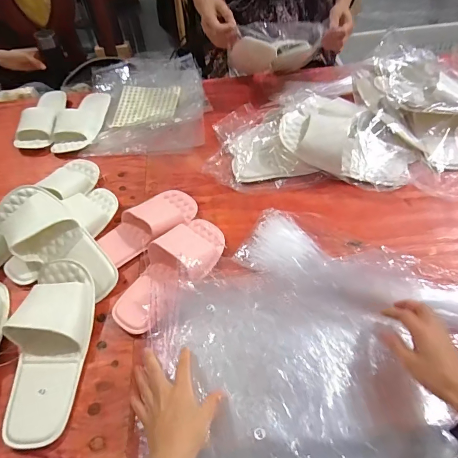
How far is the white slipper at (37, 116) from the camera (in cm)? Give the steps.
Edge pixels: (51, 91), (28, 149)
Actual size across the line of sight ~ 16.0 cm
Size in pixels = sqrt((51 - 28)**2 + (149 - 91)**2) = 62 px
Focal length ~ 360 px
Depth = focal length * actual size / size in pixels = 360 * 16.0 / 62 = 92.9 cm
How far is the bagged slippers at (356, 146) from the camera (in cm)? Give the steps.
Edge pixels: (280, 120), (410, 178)
Actual size across the line of sight ~ 29.6 cm
Size in pixels = sqrt((410 - 280)**2 + (178 - 120)**2) = 142 px
Depth = focal length * actual size / size in pixels = 360 * 29.6 / 142 = 75.0 cm
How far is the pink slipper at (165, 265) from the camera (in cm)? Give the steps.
Edge pixels: (114, 321), (216, 226)
Actual size across the line of sight ~ 23.4 cm
Size in pixels = sqrt((216 - 114)**2 + (321 - 226)**2) = 139 px
Depth = focal length * actual size / size in pixels = 360 * 23.4 / 139 = 60.6 cm
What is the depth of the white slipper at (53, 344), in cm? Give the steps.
Edge pixels: (65, 260), (17, 450)
Actual size across the line of sight ~ 29.4 cm
Size in pixels = sqrt((65 - 17)**2 + (450 - 260)**2) = 196 px
Depth = focal length * actual size / size in pixels = 360 * 29.4 / 196 = 54.0 cm
